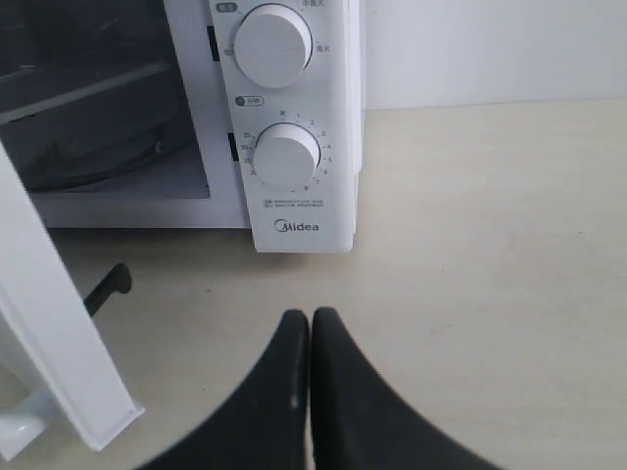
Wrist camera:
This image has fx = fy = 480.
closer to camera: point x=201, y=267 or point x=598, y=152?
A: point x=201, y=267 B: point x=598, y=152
A
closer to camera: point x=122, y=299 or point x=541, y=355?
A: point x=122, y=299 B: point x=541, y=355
B
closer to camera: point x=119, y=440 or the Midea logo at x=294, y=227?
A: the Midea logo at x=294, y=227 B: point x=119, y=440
B
